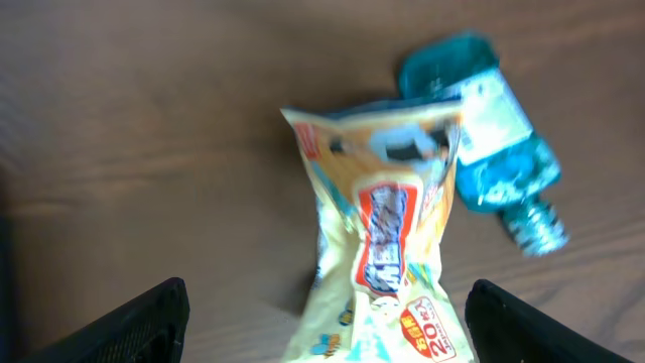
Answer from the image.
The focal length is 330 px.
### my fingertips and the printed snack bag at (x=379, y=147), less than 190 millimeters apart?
yes

